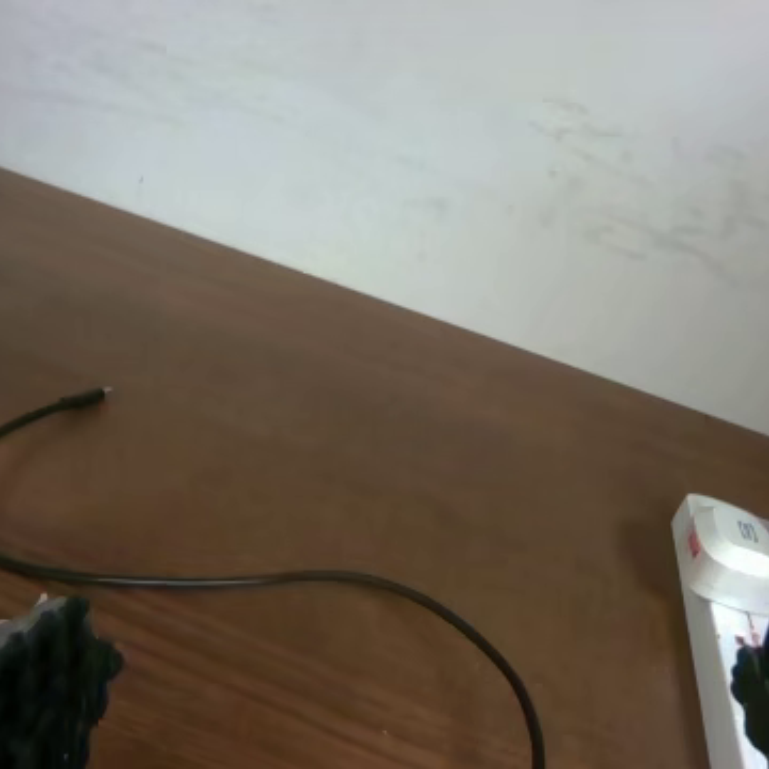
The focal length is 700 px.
(1) am i left of the white adapter
Solution: Yes.
(2) At what distance from the camera does the white adapter appear? In mm, please.
Solution: 346
